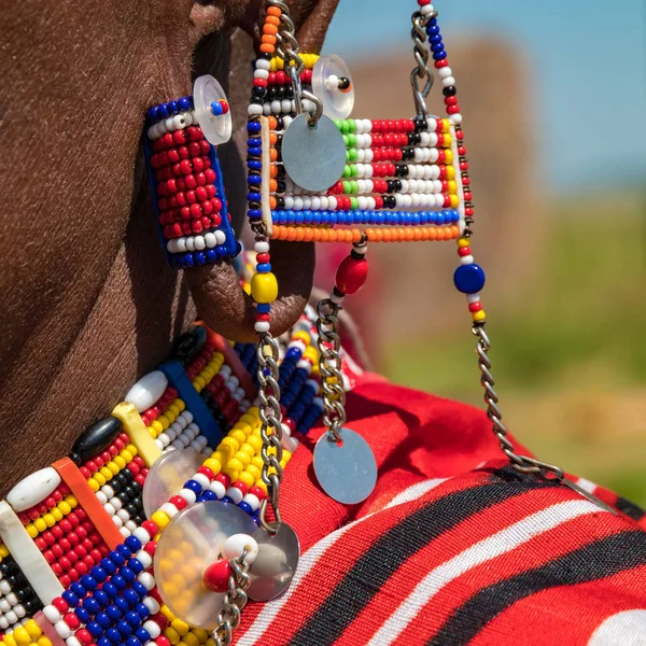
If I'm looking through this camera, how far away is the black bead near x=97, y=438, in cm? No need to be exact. About 36 cm from the camera.
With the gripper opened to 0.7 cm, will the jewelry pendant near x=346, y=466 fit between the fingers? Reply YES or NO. NO
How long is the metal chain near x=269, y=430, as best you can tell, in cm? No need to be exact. It's about 5 cm long.
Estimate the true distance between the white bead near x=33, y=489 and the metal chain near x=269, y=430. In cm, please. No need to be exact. That's roughly 7 cm.
